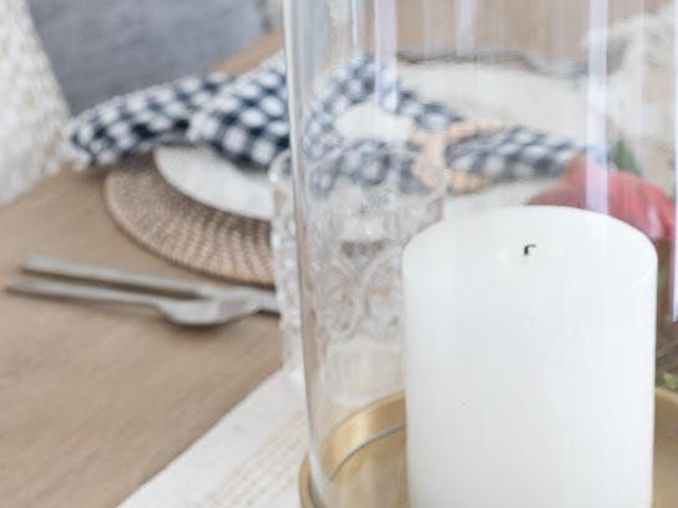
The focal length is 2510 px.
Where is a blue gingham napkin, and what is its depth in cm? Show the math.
Location: (265, 123)
Endpoints: (83, 113), (584, 149)
Size in the image = √((584 − 83)² + (149 − 113)²) = 502 px
Real size ≈ 29.2 cm
Distance = focal length × real size ÷ size in the image = 2510 × 29.2 ÷ 502 = 146.0 cm
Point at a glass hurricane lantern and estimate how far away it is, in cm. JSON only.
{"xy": [554, 203], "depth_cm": 106.2}
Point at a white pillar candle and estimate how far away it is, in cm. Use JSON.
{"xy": [529, 382], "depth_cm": 96.7}
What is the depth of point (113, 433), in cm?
124.4
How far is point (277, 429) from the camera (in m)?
1.245
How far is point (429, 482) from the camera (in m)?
1.006
